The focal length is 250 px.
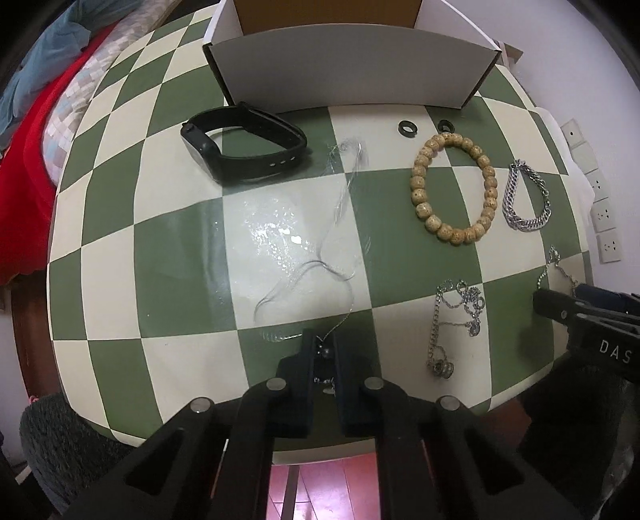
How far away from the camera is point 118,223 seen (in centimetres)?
13.6

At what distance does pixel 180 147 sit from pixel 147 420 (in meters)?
0.203

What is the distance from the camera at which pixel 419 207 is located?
0.130 meters

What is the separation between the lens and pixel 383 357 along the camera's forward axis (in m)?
0.127

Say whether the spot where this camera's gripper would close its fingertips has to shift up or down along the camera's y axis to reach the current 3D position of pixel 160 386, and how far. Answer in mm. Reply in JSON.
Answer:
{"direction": "down", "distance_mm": 42}

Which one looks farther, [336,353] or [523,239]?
[523,239]

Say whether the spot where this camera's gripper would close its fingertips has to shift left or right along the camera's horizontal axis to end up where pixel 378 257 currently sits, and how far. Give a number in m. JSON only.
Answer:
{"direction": "right", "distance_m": 0.031}

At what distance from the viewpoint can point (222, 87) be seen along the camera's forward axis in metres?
0.108

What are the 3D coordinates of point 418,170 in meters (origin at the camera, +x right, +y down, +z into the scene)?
(0.059, -0.062, 0.132)

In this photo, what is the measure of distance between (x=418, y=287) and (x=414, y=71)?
14.0 centimetres

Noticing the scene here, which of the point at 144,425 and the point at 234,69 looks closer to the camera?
the point at 234,69

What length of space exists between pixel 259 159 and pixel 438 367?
15.7 centimetres

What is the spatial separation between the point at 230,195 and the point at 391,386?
132mm

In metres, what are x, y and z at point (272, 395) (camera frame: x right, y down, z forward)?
(-0.016, 0.039, 0.070)

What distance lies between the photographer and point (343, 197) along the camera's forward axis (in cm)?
13.6

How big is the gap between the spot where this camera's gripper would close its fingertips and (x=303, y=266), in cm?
3.9

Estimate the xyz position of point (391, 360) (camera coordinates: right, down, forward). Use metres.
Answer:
(0.039, 0.049, 0.127)

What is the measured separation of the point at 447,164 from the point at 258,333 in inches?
6.31

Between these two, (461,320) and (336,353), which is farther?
(461,320)

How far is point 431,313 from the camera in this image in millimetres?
129

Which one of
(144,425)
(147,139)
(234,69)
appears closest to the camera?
(234,69)

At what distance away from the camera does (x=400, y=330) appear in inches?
5.06

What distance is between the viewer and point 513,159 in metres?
0.141

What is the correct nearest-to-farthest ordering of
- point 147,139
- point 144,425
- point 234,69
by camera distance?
point 234,69 → point 144,425 → point 147,139

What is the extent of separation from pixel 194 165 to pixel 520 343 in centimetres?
25.9

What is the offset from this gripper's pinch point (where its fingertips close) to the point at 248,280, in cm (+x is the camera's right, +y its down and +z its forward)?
(-4.0, -3.0, 0.1)

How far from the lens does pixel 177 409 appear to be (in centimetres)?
12.2
